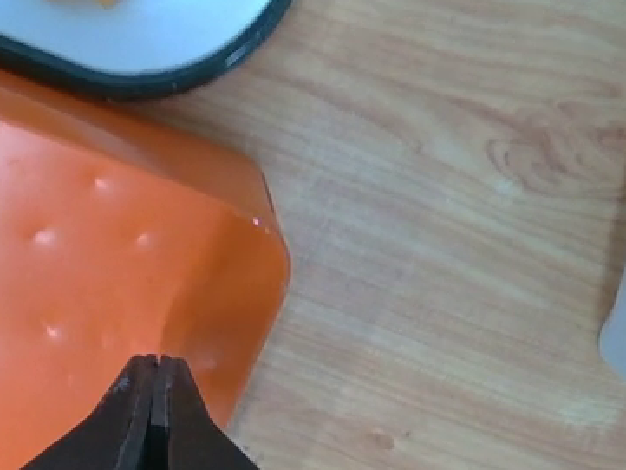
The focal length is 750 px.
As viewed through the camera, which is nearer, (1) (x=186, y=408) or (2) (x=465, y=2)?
(1) (x=186, y=408)

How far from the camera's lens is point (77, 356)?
0.509 feet

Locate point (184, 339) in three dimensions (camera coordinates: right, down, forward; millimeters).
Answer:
(-27, 22, 156)

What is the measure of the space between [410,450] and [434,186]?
87 millimetres

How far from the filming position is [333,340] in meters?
0.233

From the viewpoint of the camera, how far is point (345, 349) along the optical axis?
0.234 meters

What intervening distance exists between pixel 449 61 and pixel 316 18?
3.8cm

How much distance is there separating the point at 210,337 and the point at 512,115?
0.113 metres

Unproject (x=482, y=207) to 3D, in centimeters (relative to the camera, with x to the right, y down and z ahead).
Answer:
(4.8, -0.8, 22.7)

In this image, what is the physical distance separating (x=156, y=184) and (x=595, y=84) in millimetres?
134

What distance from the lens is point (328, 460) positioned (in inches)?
9.65

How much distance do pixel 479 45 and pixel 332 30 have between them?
4.0cm

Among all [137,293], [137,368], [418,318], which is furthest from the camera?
[418,318]

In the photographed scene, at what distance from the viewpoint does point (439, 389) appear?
9.54 inches

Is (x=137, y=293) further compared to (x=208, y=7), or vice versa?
(x=208, y=7)

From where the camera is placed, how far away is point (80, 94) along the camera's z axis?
190 millimetres

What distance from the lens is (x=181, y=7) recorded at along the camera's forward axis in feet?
0.636

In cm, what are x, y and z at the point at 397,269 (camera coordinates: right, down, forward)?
(2.4, 1.1, 22.9)

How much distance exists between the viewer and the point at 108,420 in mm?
101

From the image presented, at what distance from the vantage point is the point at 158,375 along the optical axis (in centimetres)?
12.7

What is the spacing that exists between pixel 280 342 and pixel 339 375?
0.072 feet

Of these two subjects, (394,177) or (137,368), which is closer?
(137,368)

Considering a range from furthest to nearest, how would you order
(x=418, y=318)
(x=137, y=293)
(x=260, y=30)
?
(x=418, y=318)
(x=260, y=30)
(x=137, y=293)
